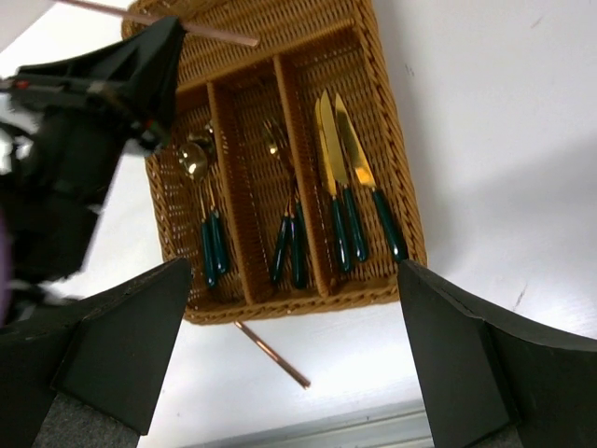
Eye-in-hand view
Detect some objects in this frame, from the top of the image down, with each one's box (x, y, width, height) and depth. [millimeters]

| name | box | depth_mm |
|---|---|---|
| brown wicker cutlery tray | [131, 0, 295, 324] | 439 |
| green handled knife | [320, 91, 48, 170] | 407 |
| green handled knife | [335, 94, 74, 169] | 379 |
| green handled knife | [315, 99, 38, 174] | 401 |
| green handled spoon | [178, 142, 39, 146] | 454 |
| copper metal straw | [234, 321, 77, 68] | 453 |

